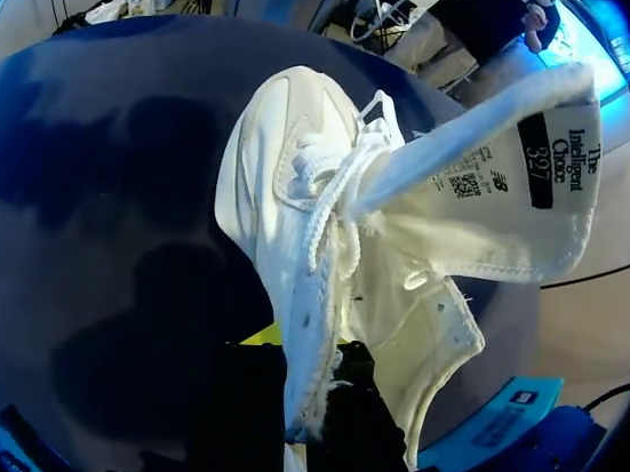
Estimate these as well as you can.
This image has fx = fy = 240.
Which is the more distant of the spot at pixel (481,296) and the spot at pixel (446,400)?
The spot at pixel (481,296) lies farther out.
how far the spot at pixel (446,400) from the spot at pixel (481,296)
0.168 metres or so.
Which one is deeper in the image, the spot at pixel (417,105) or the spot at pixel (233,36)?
the spot at pixel (417,105)
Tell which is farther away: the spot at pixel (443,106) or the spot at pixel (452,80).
That would be the spot at pixel (452,80).
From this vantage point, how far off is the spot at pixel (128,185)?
I'd say 0.158 metres.
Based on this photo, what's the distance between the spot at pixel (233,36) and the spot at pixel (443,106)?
They're about 0.403 metres apart.
